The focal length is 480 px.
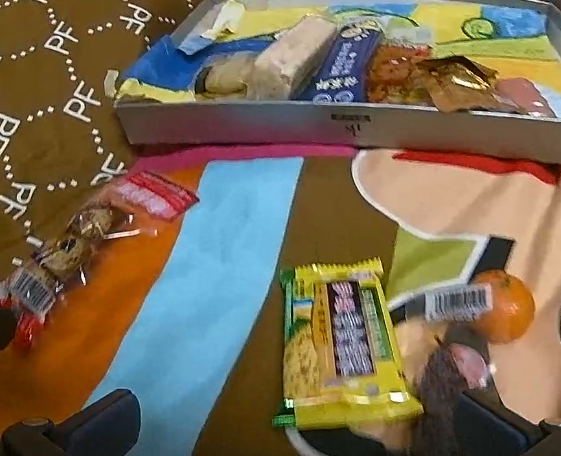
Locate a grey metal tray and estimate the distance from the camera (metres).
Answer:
(421,130), 0.277 metres

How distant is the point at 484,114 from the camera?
256 mm

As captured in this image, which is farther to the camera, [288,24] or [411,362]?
[288,24]

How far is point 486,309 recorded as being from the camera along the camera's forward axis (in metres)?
0.206

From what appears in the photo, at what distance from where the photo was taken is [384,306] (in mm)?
225

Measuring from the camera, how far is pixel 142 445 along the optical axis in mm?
175

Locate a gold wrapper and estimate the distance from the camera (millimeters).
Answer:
(457, 80), 281 millimeters

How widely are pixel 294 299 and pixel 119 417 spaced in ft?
0.457

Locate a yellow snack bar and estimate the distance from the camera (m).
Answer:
[343,342], 0.205 m

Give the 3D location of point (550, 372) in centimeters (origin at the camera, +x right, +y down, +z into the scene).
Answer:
(12.2, 6.3, 18.7)

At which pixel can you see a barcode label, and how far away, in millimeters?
(457, 302), 216 millimeters

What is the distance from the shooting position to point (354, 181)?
11.25 inches

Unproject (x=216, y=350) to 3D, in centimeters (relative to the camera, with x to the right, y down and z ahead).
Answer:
(-3.1, 5.8, 22.3)

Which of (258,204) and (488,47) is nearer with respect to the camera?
(258,204)

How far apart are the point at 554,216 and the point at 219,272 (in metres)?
0.197

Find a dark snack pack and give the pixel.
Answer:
(440, 427)

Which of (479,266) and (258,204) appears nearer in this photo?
(479,266)

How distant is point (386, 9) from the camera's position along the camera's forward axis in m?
0.445

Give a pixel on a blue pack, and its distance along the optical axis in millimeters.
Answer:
(343,72), 314 millimeters

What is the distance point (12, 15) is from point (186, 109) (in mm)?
231

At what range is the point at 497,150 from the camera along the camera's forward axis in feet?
0.894

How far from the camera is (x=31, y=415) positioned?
7.28 inches

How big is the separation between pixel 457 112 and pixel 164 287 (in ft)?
0.628
